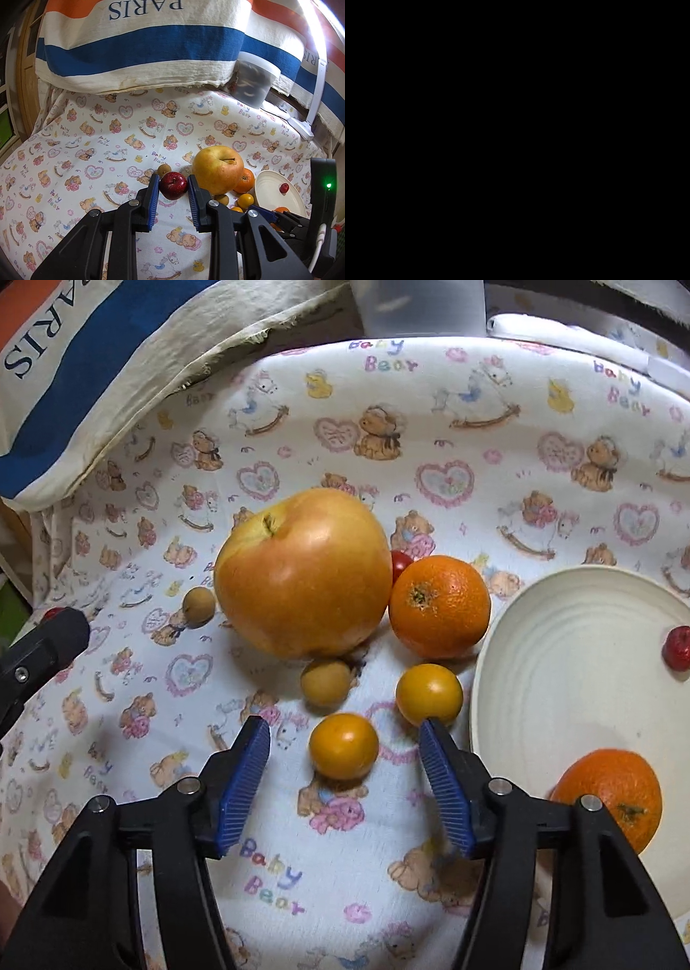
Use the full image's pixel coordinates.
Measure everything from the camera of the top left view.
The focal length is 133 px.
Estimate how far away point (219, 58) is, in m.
0.17
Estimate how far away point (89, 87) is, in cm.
17.9
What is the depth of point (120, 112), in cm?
27.1
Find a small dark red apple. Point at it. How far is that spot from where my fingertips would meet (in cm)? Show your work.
Where the fingertips would meet: at (171, 178), depth: about 13.1 cm
Small dark red apple: at (173, 187), depth: about 10.7 cm
Ahead = object depth - fingertip depth = 10.7 - 13.1 = -2.4 cm
Right of the fingertips: about 0.2 cm
Down from the fingertips: about 0.3 cm
Distance = sqrt(ahead^2 + right^2 + down^2) = sqrt((-2.4)^2 + 0.2^2 + 0.3^2) = 2.4 cm
